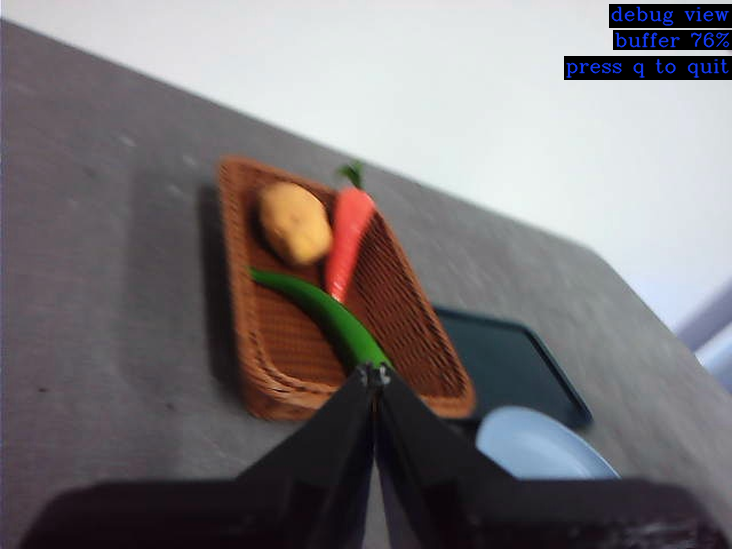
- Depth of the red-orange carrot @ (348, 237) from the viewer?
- 51.7 cm.
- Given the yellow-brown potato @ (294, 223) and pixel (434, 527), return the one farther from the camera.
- The yellow-brown potato @ (294, 223).
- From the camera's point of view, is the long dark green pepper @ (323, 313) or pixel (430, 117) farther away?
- Pixel (430, 117).
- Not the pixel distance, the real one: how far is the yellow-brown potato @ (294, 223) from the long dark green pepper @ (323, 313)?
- 9.0 cm.
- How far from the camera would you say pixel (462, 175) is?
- 97.5 cm.
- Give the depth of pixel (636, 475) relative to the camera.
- 57.3 cm.
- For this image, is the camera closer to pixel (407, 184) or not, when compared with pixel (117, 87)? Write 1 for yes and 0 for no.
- 0
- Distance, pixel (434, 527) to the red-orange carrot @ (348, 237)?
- 45.7 cm.
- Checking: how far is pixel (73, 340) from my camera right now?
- 33.7 cm.
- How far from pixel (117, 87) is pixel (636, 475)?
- 74.0 cm.
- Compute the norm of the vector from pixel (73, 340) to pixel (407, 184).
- 64.1 cm.
